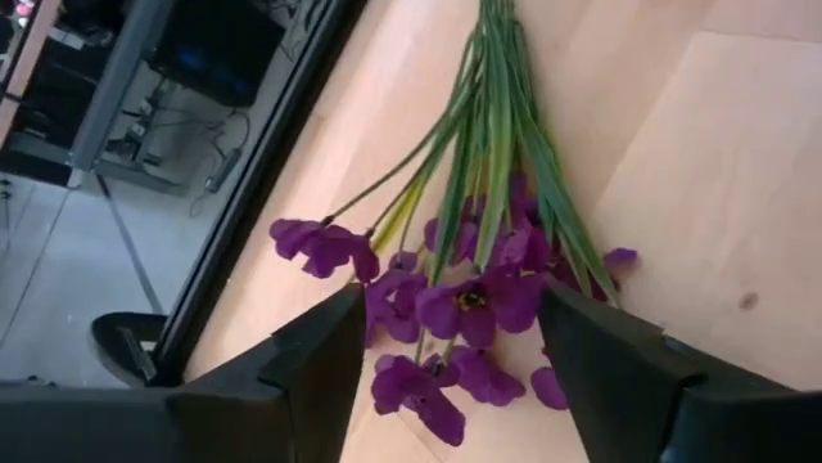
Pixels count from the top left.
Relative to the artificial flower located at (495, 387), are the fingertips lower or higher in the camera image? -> The fingertips are higher in the camera image.
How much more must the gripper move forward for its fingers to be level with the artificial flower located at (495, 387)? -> The artificial flower located at (495, 387) is 3.2cm ahead.
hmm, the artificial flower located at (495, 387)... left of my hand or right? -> Right.
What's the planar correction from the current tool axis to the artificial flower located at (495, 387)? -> It's 2.0cm right and 5.2cm down in the gripper's frame.
